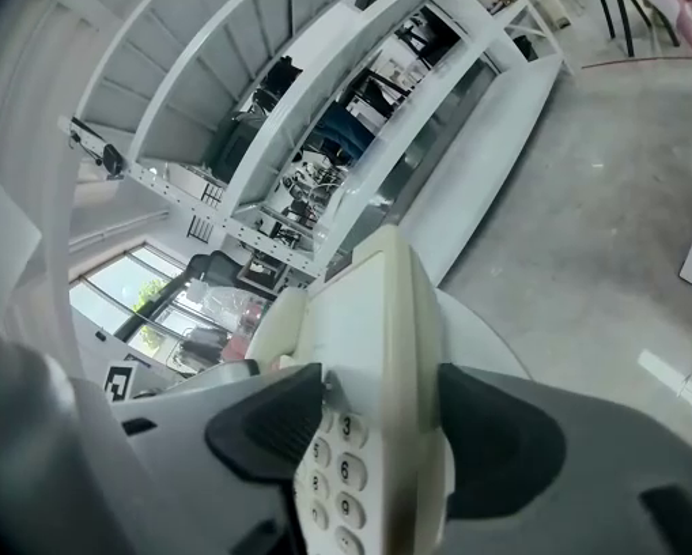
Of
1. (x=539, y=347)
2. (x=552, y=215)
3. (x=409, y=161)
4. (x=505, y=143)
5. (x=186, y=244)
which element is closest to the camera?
(x=539, y=347)

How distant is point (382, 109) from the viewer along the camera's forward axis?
2803 millimetres

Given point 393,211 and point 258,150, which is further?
point 393,211

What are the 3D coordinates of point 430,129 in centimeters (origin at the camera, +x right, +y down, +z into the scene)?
(57.4, -106.0, 117.7)

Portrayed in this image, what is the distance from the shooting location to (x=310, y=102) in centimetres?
73.7

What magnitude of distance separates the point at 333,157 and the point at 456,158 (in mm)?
1893

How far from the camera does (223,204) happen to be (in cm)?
59.5

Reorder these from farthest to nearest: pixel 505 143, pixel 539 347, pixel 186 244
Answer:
pixel 186 244 > pixel 505 143 > pixel 539 347

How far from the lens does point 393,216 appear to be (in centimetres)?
132.0

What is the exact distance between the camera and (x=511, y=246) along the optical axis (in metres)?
0.701

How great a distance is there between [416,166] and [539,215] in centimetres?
82.9

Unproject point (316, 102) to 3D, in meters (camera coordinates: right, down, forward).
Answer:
(-0.182, -0.883, 0.852)

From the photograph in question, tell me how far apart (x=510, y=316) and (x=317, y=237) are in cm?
82.2

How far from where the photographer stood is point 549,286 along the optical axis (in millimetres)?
512

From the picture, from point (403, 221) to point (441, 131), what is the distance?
691 millimetres

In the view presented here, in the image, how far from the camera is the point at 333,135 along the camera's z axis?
1.555m

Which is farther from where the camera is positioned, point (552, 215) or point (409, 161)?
point (409, 161)

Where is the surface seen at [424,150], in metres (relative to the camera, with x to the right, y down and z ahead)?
(0.508, -0.855, 1.159)

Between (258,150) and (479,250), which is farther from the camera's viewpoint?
(479,250)

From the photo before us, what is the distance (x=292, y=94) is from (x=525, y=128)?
1.022 meters

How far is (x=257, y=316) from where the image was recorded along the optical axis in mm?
281

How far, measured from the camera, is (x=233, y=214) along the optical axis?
625 mm

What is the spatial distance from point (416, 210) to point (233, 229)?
1010 mm
